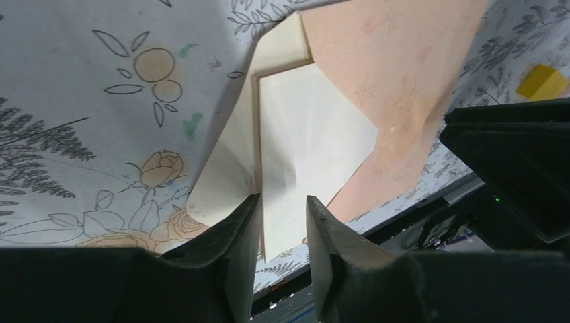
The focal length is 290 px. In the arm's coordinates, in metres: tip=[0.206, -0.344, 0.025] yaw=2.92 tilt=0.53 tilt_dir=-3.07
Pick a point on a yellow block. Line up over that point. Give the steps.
Yellow block: pixel (545, 83)
Where the gripper would land: (272, 187)
Offset right in the picture ≈ 0.233 m
Offset up in the picture ≈ 0.013 m
Picture right, in the arm's axes = (cos(yaw), sin(yaw)) = (cos(2.92), sin(2.92)) = (-0.976, 0.220)
Picture up, in the arm's axes = (-sin(yaw), cos(yaw)) = (-0.220, -0.976)
Move = offset right × picture right + offset up × picture up = 0.233 × (-0.976, 0.220) + 0.013 × (-0.220, -0.976) = (-0.230, 0.039) m
New position = tip + move = (0.206, -0.344) + (-0.230, 0.039) = (-0.024, -0.305) m
Distance to move = √((-0.230)² + 0.039²) = 0.233 m
Lined up to begin with (within 0.02 m)? 0.233 ≥ 0.02, so no
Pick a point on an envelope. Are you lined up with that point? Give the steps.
Envelope: pixel (384, 47)
Where the gripper would land: (272, 187)
Offset right in the picture ≈ 0.061 m
Offset up in the picture ≈ 0.065 m
Picture right, in the arm's axes = (cos(yaw), sin(yaw)) = (cos(2.92), sin(2.92)) = (-0.976, 0.220)
Picture up, in the arm's axes = (-sin(yaw), cos(yaw)) = (-0.220, -0.976)
Move = offset right × picture right + offset up × picture up = 0.061 × (-0.976, 0.220) + 0.065 × (-0.220, -0.976) = (-0.074, -0.050) m
New position = tip + move = (0.206, -0.344) + (-0.074, -0.050) = (0.132, -0.394) m
Distance to move = √((-0.074)² + (-0.050)²) = 0.089 m
Lined up (within 0.02 m)? 0.089 ≥ 0.02, so no
